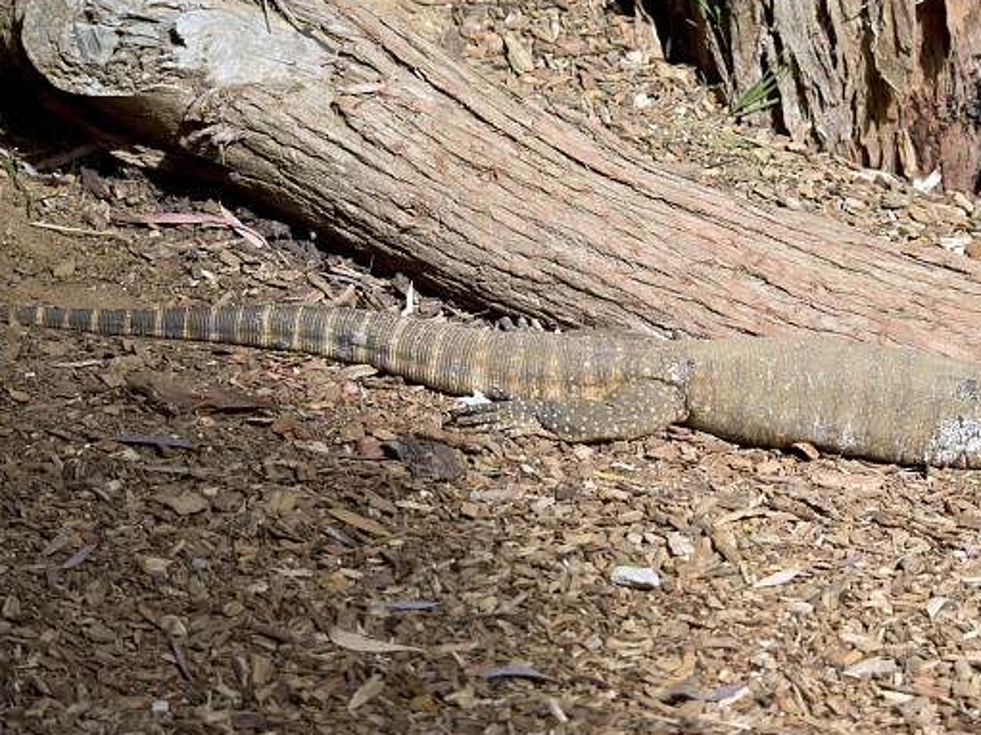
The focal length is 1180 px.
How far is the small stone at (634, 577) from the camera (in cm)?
416.0
